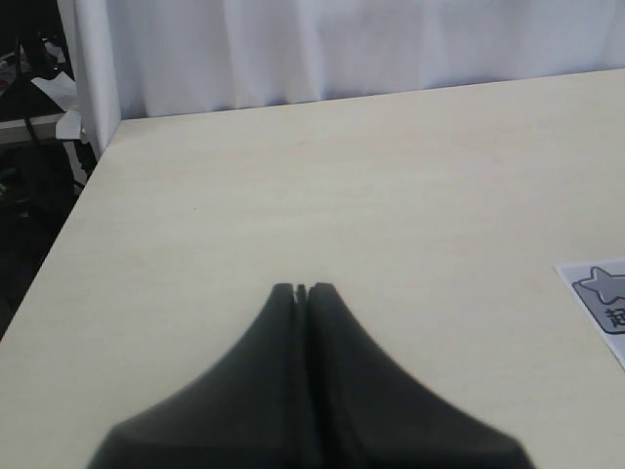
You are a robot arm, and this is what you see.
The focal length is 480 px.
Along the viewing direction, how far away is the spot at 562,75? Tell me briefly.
About 66.9 cm from the camera.
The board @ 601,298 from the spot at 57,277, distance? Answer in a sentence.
I get 43.5 cm.
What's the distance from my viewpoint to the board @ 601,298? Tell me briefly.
Close to 33.8 cm.
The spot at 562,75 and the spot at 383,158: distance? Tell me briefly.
About 32.4 cm.
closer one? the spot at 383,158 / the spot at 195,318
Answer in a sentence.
The spot at 195,318 is nearer.
